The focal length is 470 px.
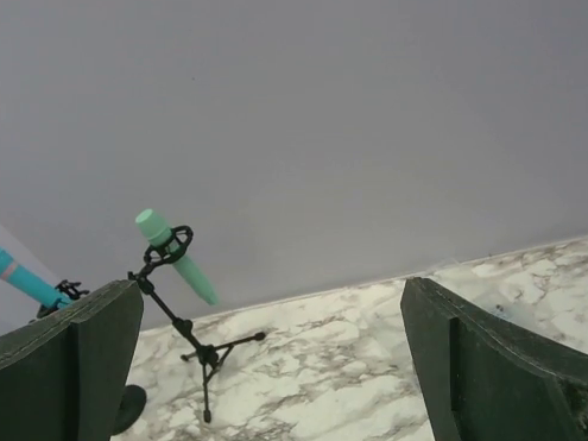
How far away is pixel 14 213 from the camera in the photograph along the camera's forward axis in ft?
3.198

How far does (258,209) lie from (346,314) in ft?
0.857

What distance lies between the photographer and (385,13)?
634 mm

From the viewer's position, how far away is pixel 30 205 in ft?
3.129

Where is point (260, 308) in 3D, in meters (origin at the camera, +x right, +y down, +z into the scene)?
(-0.073, 0.192, 1.018)

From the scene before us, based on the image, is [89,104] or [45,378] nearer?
[45,378]

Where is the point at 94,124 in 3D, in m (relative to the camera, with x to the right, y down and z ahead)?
(-0.349, -0.168, 0.811)

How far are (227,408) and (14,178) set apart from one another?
2.007 ft

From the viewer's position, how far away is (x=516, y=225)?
814 millimetres

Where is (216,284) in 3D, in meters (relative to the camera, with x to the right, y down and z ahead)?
(-0.170, 0.141, 1.021)

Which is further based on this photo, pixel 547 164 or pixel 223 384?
pixel 223 384

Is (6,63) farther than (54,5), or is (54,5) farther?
(6,63)

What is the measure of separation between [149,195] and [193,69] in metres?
0.280

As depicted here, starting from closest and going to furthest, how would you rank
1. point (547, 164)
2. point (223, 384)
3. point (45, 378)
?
point (45, 378), point (547, 164), point (223, 384)

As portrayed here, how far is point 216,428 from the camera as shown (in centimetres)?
81.3

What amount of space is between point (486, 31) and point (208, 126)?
1.446 feet

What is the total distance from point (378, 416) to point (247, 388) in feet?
0.868

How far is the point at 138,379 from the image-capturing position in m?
1.008

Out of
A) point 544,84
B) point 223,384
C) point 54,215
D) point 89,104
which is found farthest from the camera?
point 54,215

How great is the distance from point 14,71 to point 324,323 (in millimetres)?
701

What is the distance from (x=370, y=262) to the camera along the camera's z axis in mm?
916

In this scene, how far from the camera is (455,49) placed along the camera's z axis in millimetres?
650

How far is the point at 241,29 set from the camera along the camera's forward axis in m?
0.673
